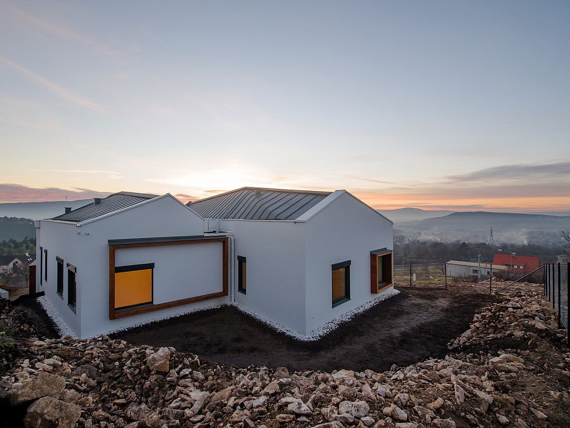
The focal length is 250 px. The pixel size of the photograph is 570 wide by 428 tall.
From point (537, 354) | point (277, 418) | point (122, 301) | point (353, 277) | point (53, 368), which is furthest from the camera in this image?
point (353, 277)

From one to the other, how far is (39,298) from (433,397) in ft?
52.0

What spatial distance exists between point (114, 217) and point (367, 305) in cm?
1027

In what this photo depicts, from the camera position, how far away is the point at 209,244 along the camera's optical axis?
406 inches

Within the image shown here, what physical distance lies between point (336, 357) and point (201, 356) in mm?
3635

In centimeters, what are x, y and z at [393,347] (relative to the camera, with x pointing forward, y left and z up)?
(723, -323, -396)

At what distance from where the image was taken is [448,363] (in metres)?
5.48

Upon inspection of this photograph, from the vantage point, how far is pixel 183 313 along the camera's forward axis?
9.47m

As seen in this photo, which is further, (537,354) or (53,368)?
(537,354)

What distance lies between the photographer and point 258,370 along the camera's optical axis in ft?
19.1

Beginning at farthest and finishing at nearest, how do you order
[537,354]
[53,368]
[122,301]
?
[122,301] > [537,354] > [53,368]

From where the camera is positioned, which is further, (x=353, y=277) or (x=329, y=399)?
(x=353, y=277)

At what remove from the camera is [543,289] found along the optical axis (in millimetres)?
10252

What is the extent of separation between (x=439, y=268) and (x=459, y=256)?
13154mm

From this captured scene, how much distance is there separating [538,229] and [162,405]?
113 meters

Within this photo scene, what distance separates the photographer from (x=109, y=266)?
7.78 metres

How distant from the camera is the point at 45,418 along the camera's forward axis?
3218 mm

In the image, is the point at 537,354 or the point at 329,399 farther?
the point at 537,354

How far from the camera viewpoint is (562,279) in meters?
6.38

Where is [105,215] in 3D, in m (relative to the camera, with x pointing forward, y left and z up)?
(7.87, 5.68, -0.06)

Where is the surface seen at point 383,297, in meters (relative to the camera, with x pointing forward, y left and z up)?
(11.79, -4.75, -4.03)

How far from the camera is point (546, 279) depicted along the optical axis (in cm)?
962

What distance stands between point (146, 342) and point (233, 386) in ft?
14.1
